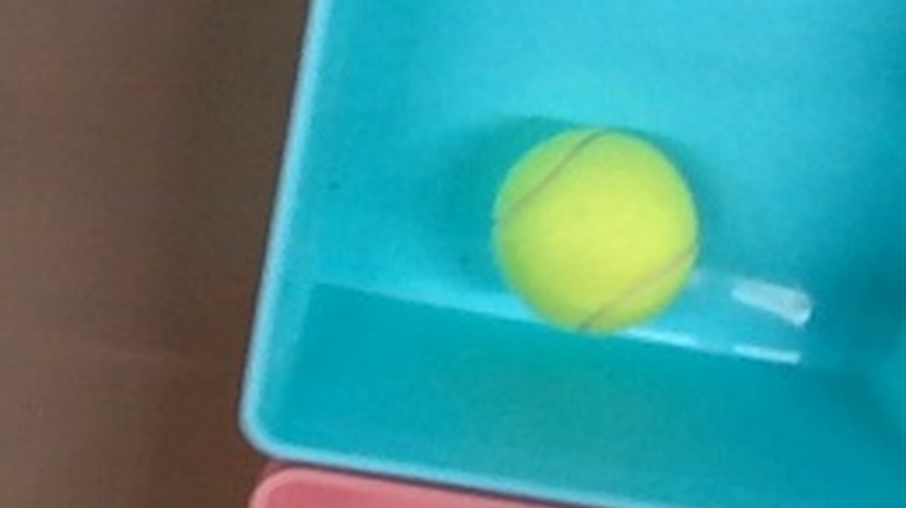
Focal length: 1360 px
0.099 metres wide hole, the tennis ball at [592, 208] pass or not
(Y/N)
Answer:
Y
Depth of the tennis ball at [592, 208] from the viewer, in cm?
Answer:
about 42.0 centimetres
